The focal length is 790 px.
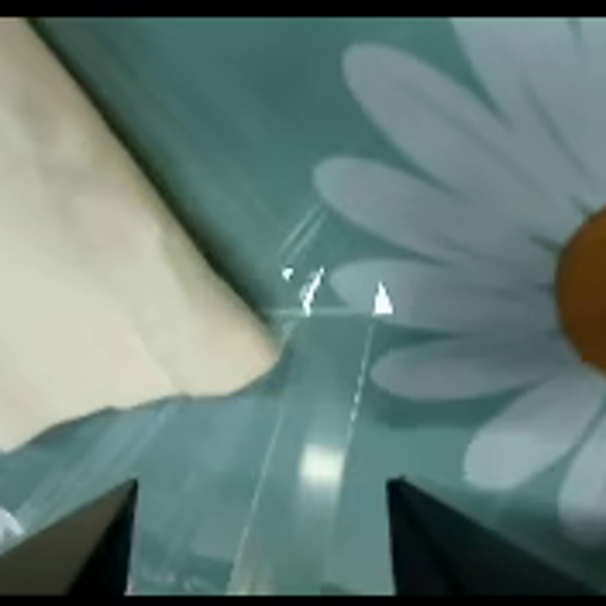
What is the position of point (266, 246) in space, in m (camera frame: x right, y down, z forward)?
(-0.007, -0.011, 0.153)

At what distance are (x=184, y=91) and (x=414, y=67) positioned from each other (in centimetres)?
4.3

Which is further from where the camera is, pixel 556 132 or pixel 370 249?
pixel 370 249

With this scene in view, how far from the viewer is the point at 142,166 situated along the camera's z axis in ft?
0.51

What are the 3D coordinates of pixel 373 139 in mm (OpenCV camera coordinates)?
(11, -25, 126)

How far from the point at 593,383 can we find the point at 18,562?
10.5 cm

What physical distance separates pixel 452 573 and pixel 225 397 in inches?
2.73

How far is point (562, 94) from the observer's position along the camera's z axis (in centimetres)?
10.8

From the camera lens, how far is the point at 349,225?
5.43 inches

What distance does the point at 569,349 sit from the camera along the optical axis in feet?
0.44

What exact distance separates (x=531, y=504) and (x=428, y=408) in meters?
0.03

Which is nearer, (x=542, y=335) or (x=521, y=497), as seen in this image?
(x=542, y=335)

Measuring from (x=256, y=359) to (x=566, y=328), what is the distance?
0.219ft

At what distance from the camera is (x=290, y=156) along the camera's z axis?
13.5 cm

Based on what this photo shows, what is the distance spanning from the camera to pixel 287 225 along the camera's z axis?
0.14m

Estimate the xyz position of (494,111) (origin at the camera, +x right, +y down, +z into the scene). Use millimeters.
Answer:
(26, -26, 113)

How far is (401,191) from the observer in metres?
0.13

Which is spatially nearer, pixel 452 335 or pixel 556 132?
pixel 556 132

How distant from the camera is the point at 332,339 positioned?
161 mm

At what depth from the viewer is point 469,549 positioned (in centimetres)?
15.1
